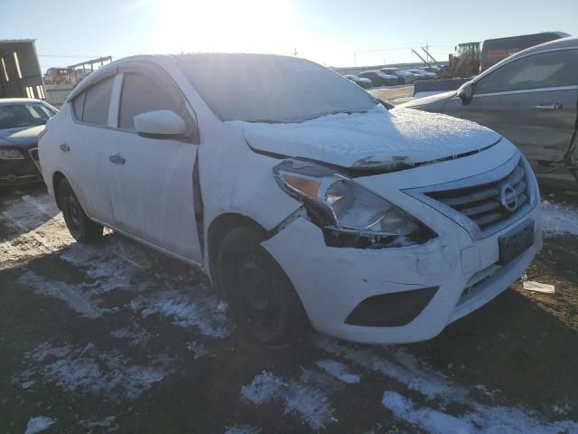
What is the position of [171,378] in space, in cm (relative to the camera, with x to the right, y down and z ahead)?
(-62, 85, 241)

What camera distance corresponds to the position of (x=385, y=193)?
2006 mm

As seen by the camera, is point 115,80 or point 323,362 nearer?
point 323,362

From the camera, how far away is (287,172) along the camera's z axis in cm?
216

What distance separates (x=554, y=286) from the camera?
122 inches

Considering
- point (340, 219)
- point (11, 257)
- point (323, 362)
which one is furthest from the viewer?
point (11, 257)

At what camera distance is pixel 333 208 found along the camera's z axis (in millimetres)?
2023

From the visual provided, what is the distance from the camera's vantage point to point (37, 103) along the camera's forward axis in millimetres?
8828

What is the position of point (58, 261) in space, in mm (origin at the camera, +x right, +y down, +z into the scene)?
(-2143, 415, 4258)

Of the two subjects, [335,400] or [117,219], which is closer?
[335,400]

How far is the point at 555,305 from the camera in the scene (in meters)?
2.85

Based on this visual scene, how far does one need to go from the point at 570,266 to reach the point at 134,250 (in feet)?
12.0

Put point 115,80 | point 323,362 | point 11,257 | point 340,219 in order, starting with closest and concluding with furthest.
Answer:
point 340,219, point 323,362, point 115,80, point 11,257

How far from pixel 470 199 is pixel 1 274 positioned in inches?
155

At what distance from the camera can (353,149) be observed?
2.15 m

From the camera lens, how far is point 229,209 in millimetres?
2371

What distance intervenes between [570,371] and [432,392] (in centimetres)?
70

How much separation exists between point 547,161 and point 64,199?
16.0 feet

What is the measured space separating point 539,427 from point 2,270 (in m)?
4.28

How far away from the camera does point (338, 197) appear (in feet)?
6.71

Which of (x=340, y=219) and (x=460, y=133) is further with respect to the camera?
(x=460, y=133)

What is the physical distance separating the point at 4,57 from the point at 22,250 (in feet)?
51.3

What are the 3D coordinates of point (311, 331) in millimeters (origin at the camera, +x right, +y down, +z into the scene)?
(123, 633, 2539)
